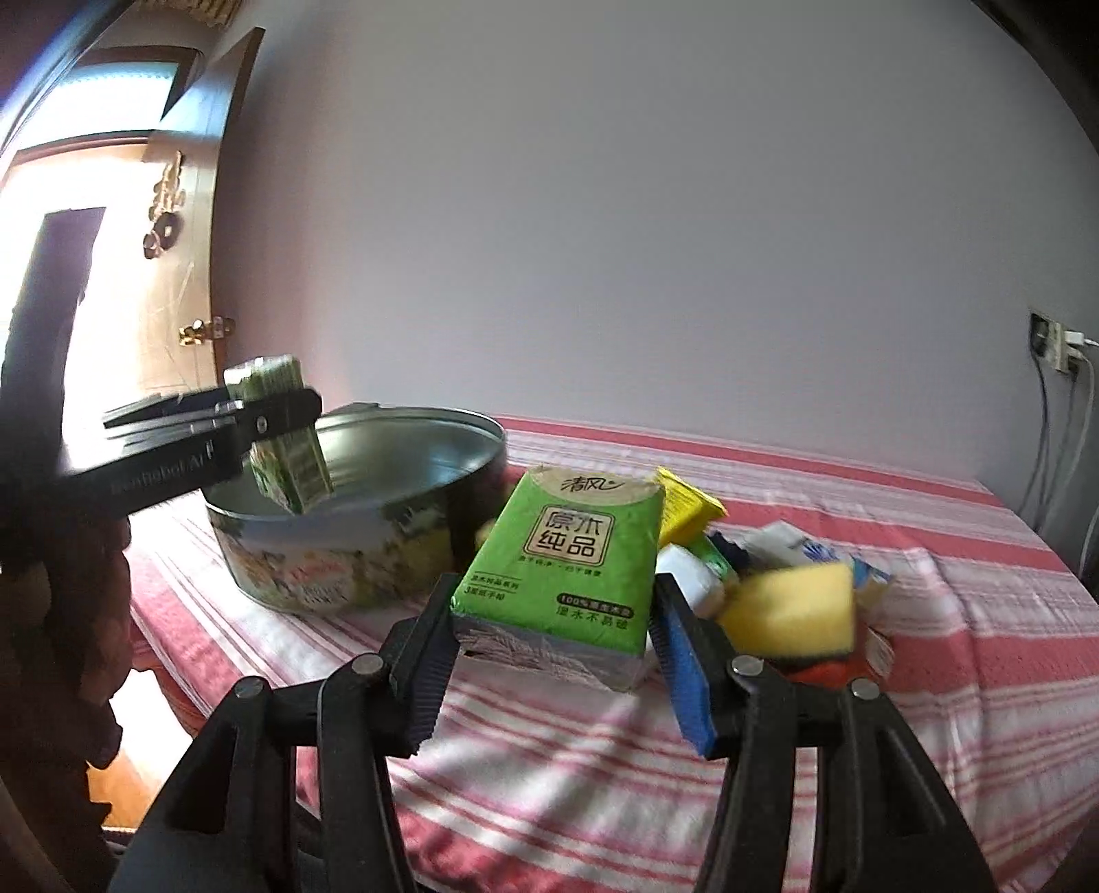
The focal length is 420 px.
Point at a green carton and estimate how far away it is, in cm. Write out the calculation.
Location: (555, 593)
Endpoints: (475, 557), (651, 588)
Apparent size = √((651 − 475)² + (588 − 557)²) = 179 px
Real size ≈ 4.9 cm
Distance from the camera = focal length × real size / apparent size = 420 × 4.9 / 179 = 11.5 cm
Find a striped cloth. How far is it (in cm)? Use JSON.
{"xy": [540, 782], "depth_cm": 15.3}
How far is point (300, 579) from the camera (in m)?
0.221
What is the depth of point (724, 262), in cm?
49.4
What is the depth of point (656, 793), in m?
0.144
